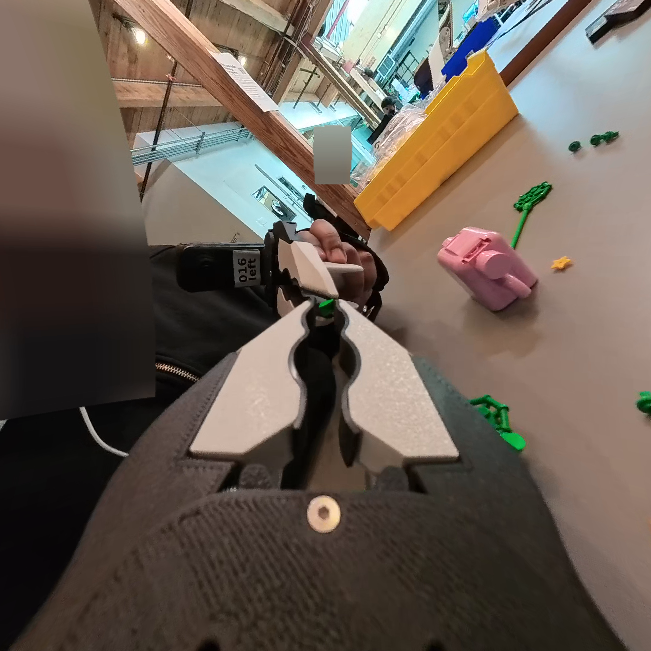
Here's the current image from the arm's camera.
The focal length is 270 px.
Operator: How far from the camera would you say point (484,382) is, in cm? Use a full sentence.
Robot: The camera sees point (484,382) at a depth of 16.7 cm.
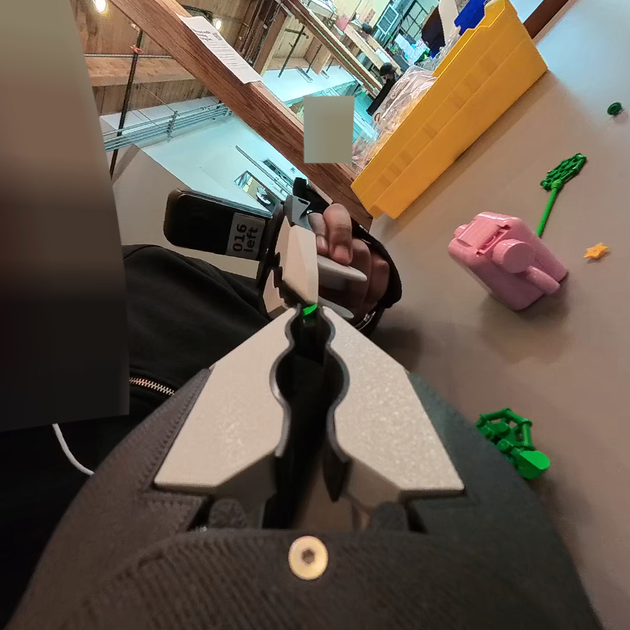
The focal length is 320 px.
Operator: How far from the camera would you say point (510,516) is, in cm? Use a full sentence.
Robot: The camera sees point (510,516) at a depth of 5.7 cm.
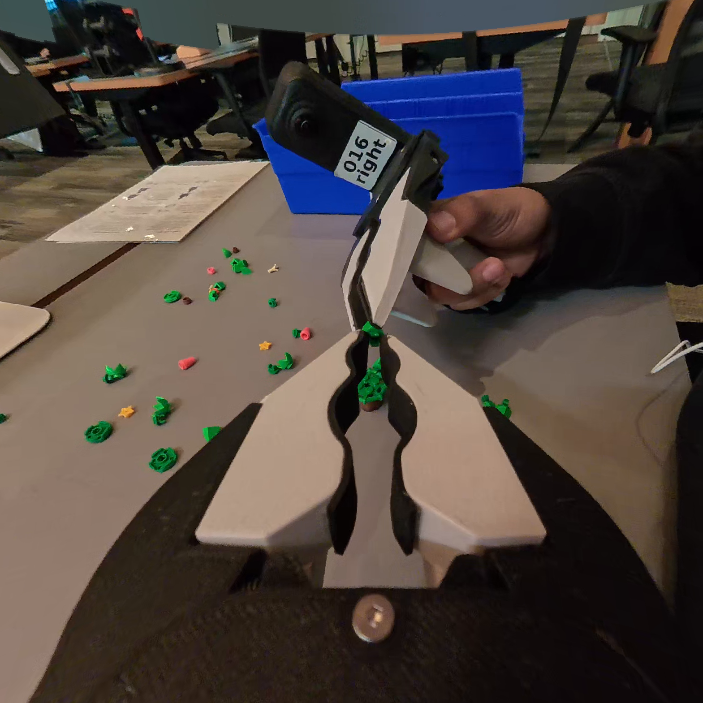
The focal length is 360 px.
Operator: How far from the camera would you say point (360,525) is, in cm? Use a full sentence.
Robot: The camera sees point (360,525) at a depth of 19.0 cm.
